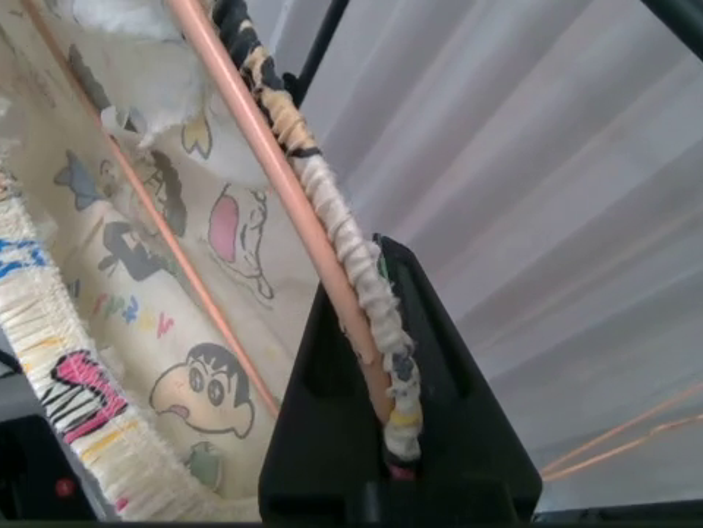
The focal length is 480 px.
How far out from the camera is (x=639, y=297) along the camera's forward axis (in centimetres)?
93.6

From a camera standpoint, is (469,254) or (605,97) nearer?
(605,97)

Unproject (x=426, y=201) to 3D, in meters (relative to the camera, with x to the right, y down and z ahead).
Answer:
(0.193, -0.162, 1.232)

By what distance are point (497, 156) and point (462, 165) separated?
0.308 ft

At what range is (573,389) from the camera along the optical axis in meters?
1.120

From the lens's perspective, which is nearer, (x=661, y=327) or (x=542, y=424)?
(x=661, y=327)

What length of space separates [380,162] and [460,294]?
16.40 inches

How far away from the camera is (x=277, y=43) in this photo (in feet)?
4.653

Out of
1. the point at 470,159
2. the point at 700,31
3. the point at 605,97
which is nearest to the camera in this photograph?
the point at 700,31

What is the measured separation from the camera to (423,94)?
1.132m

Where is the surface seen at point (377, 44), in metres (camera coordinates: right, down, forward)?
(0.063, -0.547, 1.178)

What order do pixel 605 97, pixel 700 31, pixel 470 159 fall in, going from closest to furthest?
pixel 700 31 → pixel 605 97 → pixel 470 159

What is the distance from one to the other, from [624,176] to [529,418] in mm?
671

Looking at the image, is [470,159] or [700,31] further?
[470,159]

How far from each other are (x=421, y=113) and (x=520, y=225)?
0.357 meters

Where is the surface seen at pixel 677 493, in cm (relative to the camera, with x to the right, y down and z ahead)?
(68.1, 48.0, 101.0)

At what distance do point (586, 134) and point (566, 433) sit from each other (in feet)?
2.359

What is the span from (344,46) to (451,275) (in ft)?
2.193

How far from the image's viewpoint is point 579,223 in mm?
976

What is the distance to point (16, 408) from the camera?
0.759 m

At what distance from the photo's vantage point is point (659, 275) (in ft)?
2.935

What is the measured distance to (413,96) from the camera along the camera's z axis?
1157mm

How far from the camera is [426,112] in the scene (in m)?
1.144
